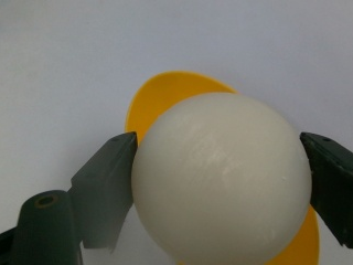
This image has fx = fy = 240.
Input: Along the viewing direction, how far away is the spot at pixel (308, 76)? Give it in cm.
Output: 17.7 centimetres
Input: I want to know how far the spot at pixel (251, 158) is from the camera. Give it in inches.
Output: 2.8 inches
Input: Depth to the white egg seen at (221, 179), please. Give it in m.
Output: 0.070 metres
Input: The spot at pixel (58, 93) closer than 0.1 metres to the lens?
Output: No
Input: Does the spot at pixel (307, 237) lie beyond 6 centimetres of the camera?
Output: Yes
